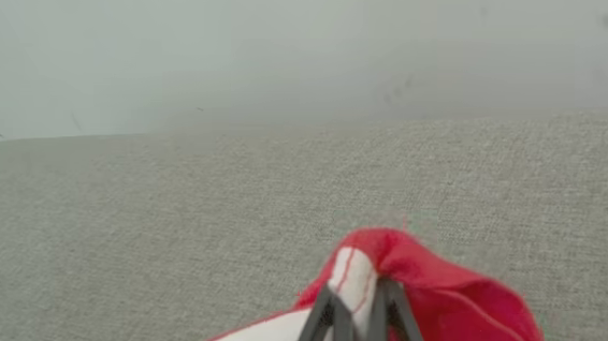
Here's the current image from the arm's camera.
nearest to cam (pixel (x=214, y=242)|pixel (x=440, y=23)): pixel (x=214, y=242)
depth at pixel (x=543, y=307): 5.7 inches
pixel (x=24, y=302) z distance from camera: 10.1 inches
camera-to-pixel (x=358, y=3) distance: 18.0 inches
depth of pixel (x=236, y=152): 11.5 inches
